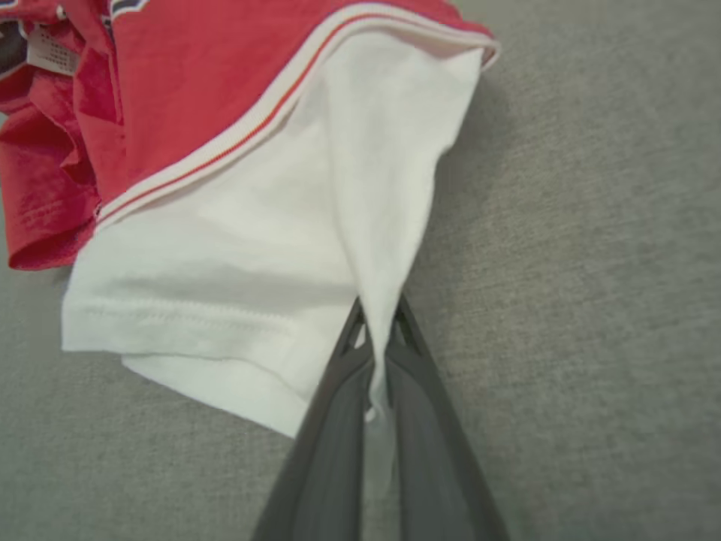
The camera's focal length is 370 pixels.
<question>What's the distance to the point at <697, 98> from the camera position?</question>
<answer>10.2 cm.</answer>
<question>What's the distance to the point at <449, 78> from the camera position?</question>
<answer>10.2 cm.</answer>
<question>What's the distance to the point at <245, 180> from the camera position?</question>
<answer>12.6 cm.</answer>
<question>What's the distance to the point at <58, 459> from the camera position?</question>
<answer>15.1 cm.</answer>
